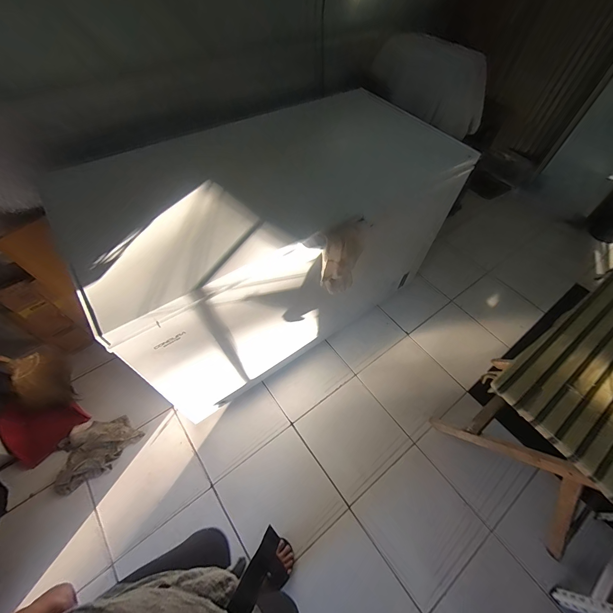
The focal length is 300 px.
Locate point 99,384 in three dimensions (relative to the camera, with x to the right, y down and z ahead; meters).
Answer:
(-0.956, 0.360, 1.367)

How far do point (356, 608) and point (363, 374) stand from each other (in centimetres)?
84.8

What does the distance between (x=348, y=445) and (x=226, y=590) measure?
100.1 centimetres

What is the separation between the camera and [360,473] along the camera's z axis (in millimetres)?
1262

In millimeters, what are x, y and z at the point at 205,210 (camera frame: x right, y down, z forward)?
(-299, -286, 880)

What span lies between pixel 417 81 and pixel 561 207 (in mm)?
1579

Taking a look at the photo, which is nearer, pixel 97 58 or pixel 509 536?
pixel 97 58

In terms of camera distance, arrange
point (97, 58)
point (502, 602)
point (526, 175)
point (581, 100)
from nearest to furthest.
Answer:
point (97, 58)
point (502, 602)
point (581, 100)
point (526, 175)

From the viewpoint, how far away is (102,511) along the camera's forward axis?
1101 mm

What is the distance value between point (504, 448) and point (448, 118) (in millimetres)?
1330

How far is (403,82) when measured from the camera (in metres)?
1.337

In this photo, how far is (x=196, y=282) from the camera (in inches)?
29.25

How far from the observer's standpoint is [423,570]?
108.9 centimetres

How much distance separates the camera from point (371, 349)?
154.8 centimetres

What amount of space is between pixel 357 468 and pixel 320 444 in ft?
0.603

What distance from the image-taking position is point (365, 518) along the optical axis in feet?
3.857

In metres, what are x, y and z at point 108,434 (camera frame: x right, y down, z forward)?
(-0.846, 0.547, 1.265)

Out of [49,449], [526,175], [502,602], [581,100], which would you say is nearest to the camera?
[502,602]

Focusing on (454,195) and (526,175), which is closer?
(454,195)

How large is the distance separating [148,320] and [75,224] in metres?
0.720

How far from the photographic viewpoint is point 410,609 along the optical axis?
103.0 cm

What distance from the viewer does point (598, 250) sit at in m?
2.033

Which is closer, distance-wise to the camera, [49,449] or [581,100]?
[49,449]
